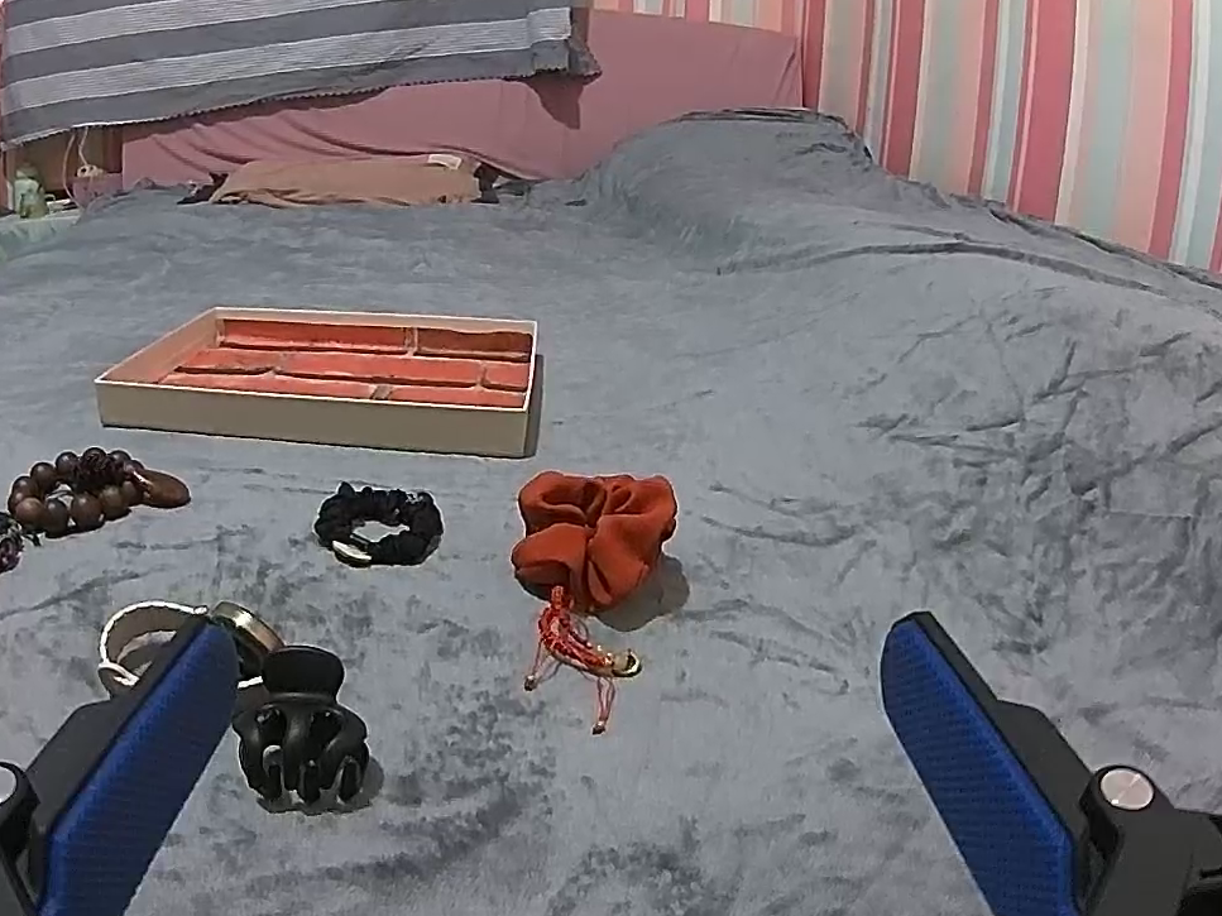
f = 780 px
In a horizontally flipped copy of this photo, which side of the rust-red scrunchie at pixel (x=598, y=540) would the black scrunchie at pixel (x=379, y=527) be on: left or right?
right
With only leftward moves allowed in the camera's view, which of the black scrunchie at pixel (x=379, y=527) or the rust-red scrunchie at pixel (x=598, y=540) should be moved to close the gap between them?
the rust-red scrunchie
